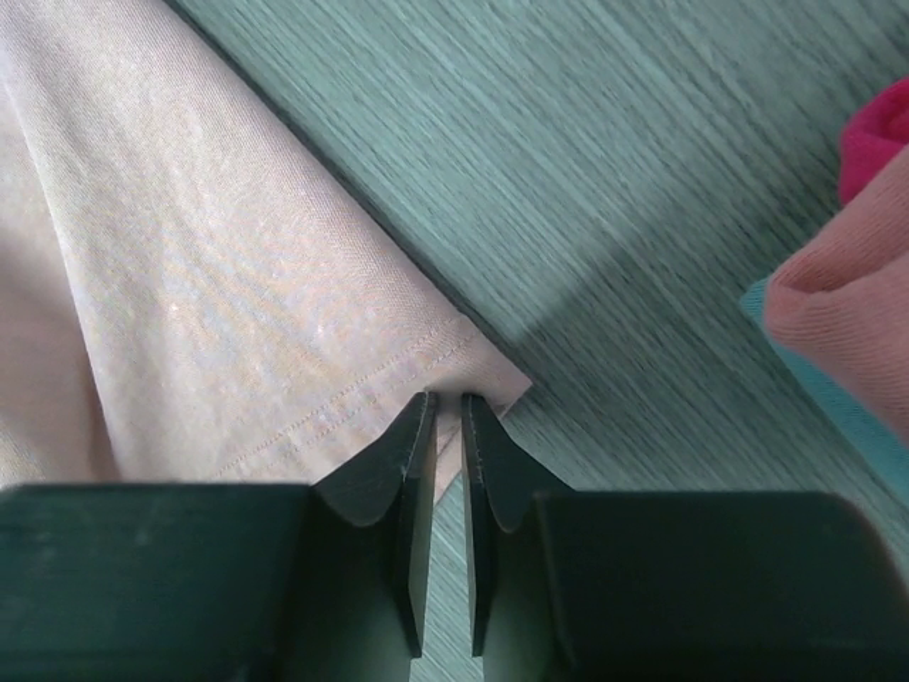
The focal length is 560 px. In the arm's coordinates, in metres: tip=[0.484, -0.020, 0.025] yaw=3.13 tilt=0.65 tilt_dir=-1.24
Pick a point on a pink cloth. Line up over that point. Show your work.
Pink cloth: at (838, 299)
Spot straight below the gripper: (451, 400)
Offset right in the image ≈ 0.065 m
Offset up in the image ≈ 0.045 m
Image right, in the arm's axes = (cos(yaw), sin(yaw)) = (cos(3.13), sin(3.13)) = (-1.000, 0.012)
Image up, in the arm's axes = (-sin(yaw), cos(yaw)) = (-0.012, -1.000)
Move = offset right * image right + offset up * image up = 0.065 * (-1.000, 0.012) + 0.045 * (-0.012, -1.000) = (-0.066, -0.044) m
New position = tip + move = (0.484, -0.020) + (-0.066, -0.044) = (0.418, -0.064) m
Distance to move = sqrt((-0.066)^2 + (-0.044)^2) = 0.079 m
Lined up before the move (within 0.02 m)? 0.079 >= 0.02, so no
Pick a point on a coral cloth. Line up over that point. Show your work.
Coral cloth: at (213, 323)
Spot straight below the gripper: (451, 400)
Offset right in the image ≈ -0.072 m
Offset up in the image ≈ 0.017 m
Image right, in the arm's axes = (cos(yaw), sin(yaw)) = (cos(3.13), sin(3.13)) = (-1.000, 0.012)
Image up, in the arm's axes = (-sin(yaw), cos(yaw)) = (-0.012, -1.000)
Move = offset right * image right + offset up * image up = -0.072 * (-1.000, 0.012) + 0.017 * (-0.012, -1.000) = (0.072, -0.018) m
New position = tip + move = (0.484, -0.020) + (0.072, -0.018) = (0.556, -0.038) m
Distance to move = sqrt(0.072^2 + (-0.018)^2) = 0.074 m
Lined up before the move (within 0.02 m)? 0.074 >= 0.02, so no
